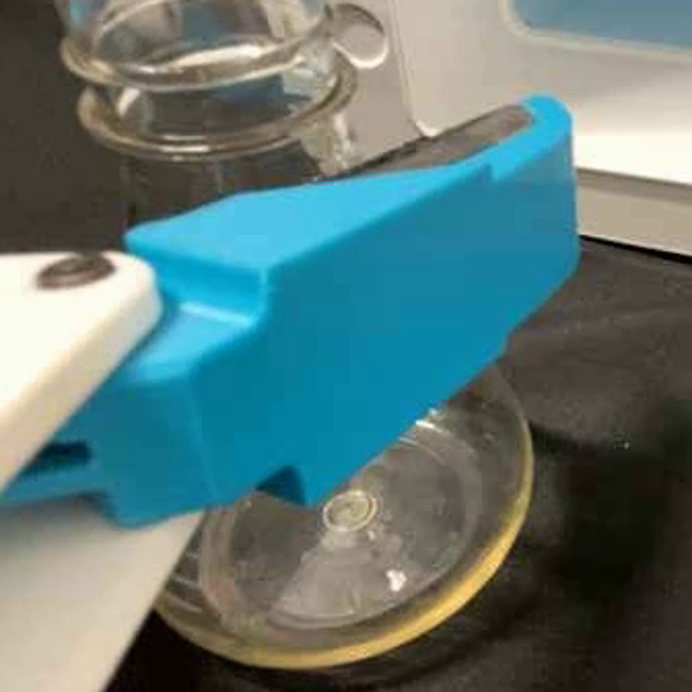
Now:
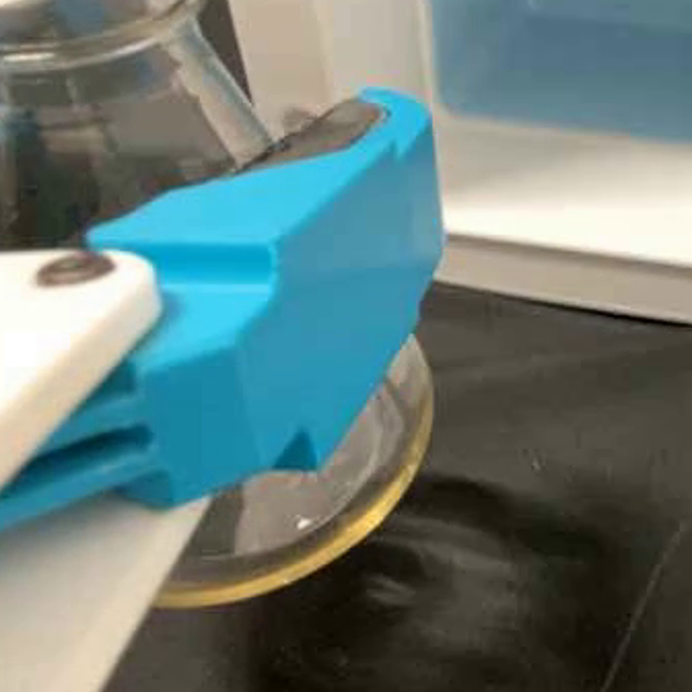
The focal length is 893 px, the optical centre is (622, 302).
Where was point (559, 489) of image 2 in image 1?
[653, 479]
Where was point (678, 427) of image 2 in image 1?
out of view
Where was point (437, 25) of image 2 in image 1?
out of view
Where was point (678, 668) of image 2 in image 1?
out of view
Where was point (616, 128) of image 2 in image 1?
out of view
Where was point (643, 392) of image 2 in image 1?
out of view
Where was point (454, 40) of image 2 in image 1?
out of view
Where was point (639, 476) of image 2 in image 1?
out of view
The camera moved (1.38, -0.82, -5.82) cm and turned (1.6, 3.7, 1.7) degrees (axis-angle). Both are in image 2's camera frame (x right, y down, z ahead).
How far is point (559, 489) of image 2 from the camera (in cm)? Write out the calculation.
Same point in image 1: (653, 479)
Lens distortion: small
With the camera's turn undone = (653, 479) rotated by (-1.6, -3.7, -1.7) degrees = (601, 505)
Parallax in x = 601 - 559 = 42 px
Pixels from centre = 601 - 622 = -21 px
Depth = (focal length * move right - pixels from centre * move ahead) / parallax = (893 * 1.38 - (-21) * (-5.82)) / 42 = (1232.34 - 122.22) / 42 = 1110.12 / 42 = 26.4 cm
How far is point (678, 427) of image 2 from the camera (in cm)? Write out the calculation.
Same point in image 1: out of view, so can't triangulate
Estimated depth: about 28.8 cm
